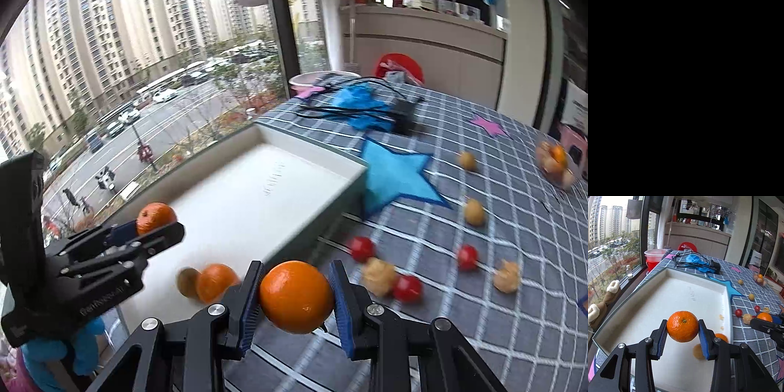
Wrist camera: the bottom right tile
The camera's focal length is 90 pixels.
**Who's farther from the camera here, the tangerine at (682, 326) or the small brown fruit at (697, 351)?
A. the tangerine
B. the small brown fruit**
B.

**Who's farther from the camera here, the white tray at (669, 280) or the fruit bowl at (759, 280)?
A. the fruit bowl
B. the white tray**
A.

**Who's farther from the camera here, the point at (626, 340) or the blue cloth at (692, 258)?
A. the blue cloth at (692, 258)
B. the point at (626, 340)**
A.

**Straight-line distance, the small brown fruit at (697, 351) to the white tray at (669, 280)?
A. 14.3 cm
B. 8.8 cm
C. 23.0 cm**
C.

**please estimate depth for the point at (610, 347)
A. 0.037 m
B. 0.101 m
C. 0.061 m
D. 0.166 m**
B.

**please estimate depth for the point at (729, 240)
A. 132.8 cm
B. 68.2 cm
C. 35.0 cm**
A.

